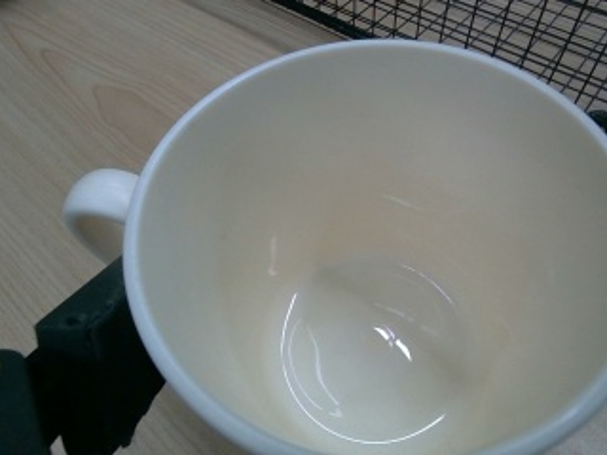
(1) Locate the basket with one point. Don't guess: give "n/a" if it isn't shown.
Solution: (598, 57)
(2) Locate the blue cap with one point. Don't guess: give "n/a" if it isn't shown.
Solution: n/a
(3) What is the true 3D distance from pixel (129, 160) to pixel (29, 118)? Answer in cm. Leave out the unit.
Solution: 7.4
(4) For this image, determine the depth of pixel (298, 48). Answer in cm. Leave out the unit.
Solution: 23.6
